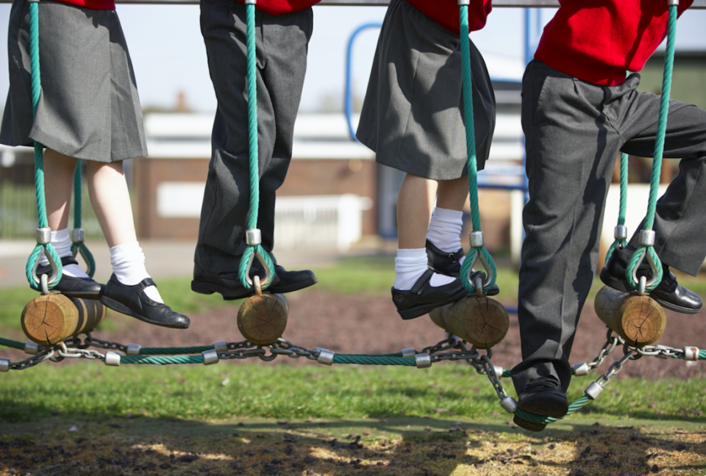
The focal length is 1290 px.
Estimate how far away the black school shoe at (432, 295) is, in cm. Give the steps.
Edges: (394, 304), (459, 278)
Actual size across the line of sight ~ 26.0 cm
Apparent size = sqrt((459 - 394)**2 + (304 - 278)**2) = 70 px
Distance = focal length * actual size / apparent size = 1290 * 26.0 / 70 = 479.1 cm
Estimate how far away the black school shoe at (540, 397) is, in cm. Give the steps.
Edges: (518, 400), (567, 400)
Actual size across the line of sight ~ 16.3 cm
Apparent size = 567 - 518 = 49 px
Distance = focal length * actual size / apparent size = 1290 * 16.3 / 49 = 429.1 cm
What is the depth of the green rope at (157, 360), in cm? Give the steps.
Edges: (120, 360), (203, 359)
Actual size across the line of sight ~ 30.8 cm
Apparent size = sqrt((203 - 120)**2 + (360 - 359)**2) = 83 px
Distance = focal length * actual size / apparent size = 1290 * 30.8 / 83 = 478.7 cm
